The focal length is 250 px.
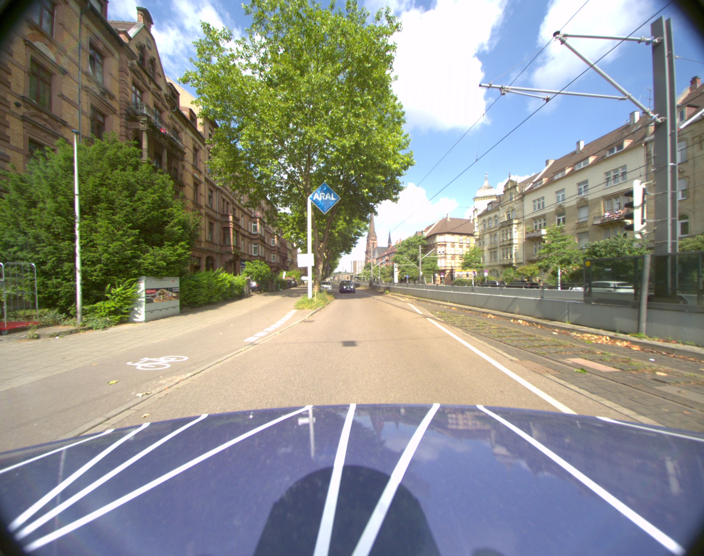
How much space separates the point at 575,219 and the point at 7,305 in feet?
162

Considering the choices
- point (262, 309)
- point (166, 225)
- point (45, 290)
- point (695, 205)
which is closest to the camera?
point (45, 290)

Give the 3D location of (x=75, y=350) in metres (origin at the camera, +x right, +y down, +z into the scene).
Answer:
(-6.48, 1.62, 5.75)

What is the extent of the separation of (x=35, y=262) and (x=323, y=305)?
10.9m

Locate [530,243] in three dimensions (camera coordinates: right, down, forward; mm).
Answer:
(29668, -6257, 41462)

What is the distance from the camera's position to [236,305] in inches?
598

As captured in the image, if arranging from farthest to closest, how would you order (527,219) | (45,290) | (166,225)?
(527,219), (166,225), (45,290)

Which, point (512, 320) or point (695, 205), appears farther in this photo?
point (695, 205)

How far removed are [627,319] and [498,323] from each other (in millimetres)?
3563

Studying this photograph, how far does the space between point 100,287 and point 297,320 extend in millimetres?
6416

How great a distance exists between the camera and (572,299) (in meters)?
15.2

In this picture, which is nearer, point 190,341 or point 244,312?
point 190,341

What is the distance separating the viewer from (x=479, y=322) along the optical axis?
31.0ft

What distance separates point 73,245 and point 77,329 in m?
2.57

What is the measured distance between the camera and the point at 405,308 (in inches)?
560

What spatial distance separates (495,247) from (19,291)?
5746 cm

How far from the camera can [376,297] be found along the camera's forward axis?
23.6 m

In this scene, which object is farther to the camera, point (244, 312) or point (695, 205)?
point (695, 205)

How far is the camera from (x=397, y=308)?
47.1ft

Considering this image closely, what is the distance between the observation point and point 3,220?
6331 mm

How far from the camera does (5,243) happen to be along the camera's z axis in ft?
21.3

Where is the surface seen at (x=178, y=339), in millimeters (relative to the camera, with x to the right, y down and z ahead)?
(-4966, 1676, 7014)

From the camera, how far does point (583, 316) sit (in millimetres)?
6888
